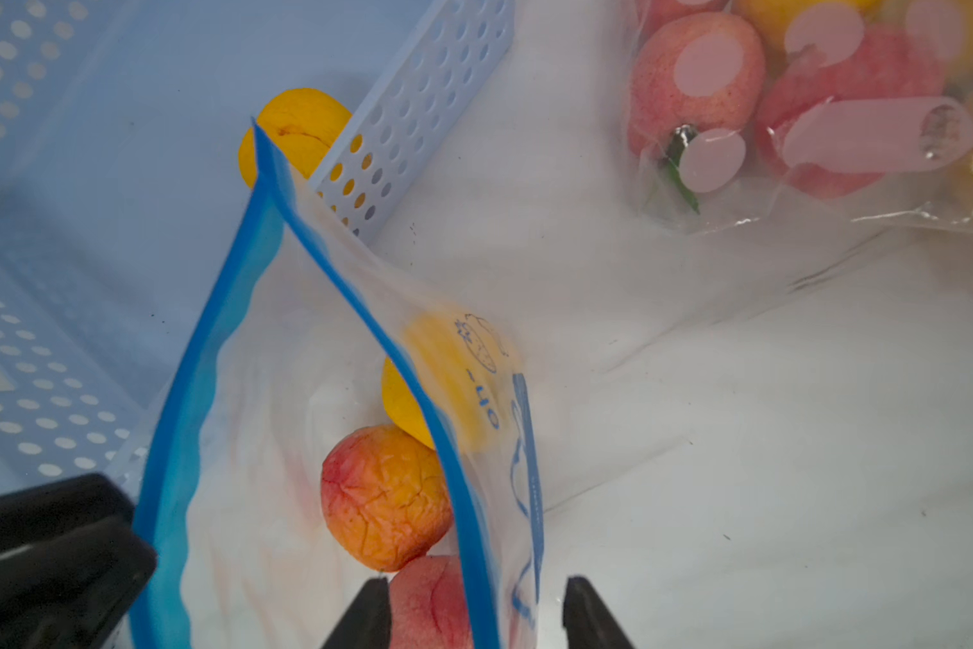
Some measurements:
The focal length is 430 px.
Should a rope on the bag at 908,109 be pulled rightwards to centre it in the frame? No.
Is the part of the bag at 908,109 lost if only the left half of the frame is kept? Yes.
